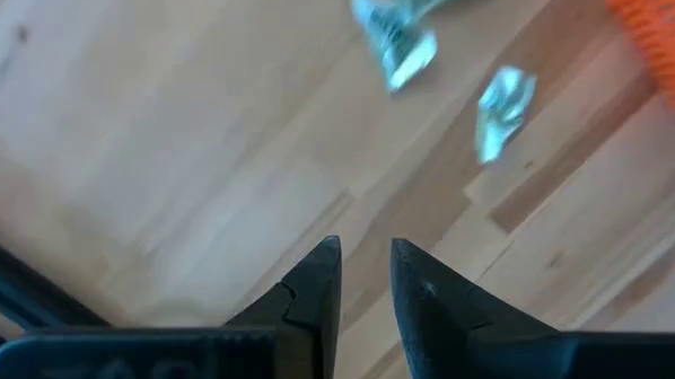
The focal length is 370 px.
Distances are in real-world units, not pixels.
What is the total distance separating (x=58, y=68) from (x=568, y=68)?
29.8cm

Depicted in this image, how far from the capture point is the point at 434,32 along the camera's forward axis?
21.0 centimetres

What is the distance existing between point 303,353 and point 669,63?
251 millimetres

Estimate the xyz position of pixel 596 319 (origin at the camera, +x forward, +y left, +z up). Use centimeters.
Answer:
(25.0, -18.0, -9.1)

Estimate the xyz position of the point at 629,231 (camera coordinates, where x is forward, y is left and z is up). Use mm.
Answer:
(238, -192, -28)

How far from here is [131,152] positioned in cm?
21.9

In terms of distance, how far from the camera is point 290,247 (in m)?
0.234

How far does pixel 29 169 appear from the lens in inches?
8.62

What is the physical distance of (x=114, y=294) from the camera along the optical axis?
9.32 inches

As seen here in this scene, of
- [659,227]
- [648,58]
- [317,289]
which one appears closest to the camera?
[317,289]

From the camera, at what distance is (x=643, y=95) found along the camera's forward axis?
22.1cm

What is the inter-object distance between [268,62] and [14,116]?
0.153 m

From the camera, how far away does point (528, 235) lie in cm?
23.7

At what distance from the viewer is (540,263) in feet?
0.790

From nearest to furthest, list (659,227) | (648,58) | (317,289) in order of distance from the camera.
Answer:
1. (317,289)
2. (648,58)
3. (659,227)

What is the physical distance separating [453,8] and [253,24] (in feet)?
0.373

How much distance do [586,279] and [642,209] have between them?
57 millimetres

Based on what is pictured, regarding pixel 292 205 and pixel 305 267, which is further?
pixel 292 205

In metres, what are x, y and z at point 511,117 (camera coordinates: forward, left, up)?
(0.215, -0.103, 0.042)

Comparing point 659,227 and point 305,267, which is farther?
point 659,227

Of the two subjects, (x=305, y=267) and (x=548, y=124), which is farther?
(x=548, y=124)

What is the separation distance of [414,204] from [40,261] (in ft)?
0.794

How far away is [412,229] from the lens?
0.234 meters
